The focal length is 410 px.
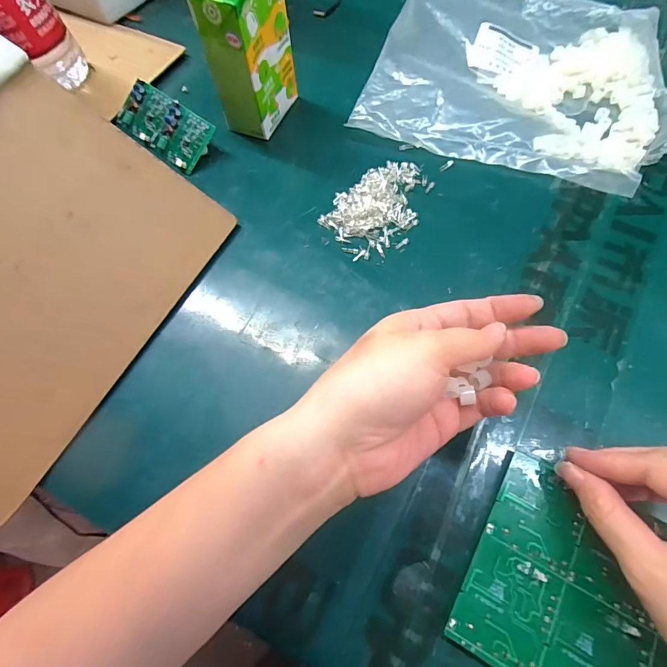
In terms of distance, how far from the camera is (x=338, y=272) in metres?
0.308

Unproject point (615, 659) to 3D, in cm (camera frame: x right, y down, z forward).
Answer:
(14.0, 16.2, 20.2)

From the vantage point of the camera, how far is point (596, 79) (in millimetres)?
366

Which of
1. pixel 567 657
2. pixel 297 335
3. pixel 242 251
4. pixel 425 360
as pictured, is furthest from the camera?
pixel 242 251

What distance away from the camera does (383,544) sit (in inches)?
9.28

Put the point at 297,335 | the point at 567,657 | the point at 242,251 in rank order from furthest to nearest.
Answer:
the point at 242,251 > the point at 297,335 > the point at 567,657

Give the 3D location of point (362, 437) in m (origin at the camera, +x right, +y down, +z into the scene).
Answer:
(0.012, 0.042, 0.166)

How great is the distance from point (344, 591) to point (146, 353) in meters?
0.199

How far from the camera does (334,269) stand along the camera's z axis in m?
0.309

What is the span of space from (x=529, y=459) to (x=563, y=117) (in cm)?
29.3

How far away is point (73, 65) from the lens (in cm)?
40.1

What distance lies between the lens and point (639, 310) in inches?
11.19

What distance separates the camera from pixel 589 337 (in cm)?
28.1

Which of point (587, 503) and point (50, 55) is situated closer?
point (587, 503)

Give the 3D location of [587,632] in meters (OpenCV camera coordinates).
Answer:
(0.130, 0.153, 0.208)

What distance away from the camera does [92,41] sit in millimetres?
422

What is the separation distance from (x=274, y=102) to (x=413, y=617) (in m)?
0.391

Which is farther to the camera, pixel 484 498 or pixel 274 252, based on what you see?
pixel 274 252

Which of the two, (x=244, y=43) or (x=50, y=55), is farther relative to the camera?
(x=50, y=55)

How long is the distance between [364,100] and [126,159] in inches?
8.15

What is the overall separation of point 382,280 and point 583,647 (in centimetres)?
24.0

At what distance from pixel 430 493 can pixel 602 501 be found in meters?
0.088

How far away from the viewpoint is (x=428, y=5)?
1.252 feet
